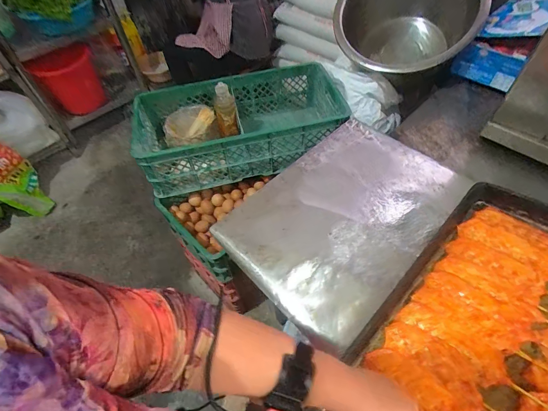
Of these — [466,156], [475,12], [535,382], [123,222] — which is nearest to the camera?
[535,382]

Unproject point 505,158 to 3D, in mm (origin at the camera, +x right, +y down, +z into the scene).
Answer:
(639, -130, 851)

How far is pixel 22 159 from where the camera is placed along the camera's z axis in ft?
5.02

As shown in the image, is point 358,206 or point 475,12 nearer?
point 358,206

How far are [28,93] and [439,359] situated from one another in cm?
198.0

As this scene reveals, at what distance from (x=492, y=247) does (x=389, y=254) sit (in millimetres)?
195

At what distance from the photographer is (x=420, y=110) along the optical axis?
37.36 inches

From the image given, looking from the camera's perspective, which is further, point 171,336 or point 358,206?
point 358,206

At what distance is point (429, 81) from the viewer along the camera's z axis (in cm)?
109.6

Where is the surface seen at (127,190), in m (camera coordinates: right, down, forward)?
(-0.816, -0.083, 1.710)

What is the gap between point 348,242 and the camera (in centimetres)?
66.0

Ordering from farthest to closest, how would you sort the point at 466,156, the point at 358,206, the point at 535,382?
the point at 466,156 → the point at 358,206 → the point at 535,382

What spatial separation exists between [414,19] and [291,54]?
1.01m

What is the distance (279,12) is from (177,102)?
4.078 ft

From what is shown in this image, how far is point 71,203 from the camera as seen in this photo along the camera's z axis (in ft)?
5.37

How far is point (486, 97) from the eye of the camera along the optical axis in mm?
997

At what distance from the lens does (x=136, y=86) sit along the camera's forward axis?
6.795 feet

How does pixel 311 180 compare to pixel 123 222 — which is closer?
pixel 311 180

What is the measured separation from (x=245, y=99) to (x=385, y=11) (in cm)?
66.2

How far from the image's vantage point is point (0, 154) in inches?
57.00

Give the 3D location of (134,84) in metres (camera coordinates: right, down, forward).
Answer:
(-0.934, -0.813, 2.061)

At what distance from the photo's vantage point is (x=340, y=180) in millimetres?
762

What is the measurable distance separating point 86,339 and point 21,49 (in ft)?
5.92
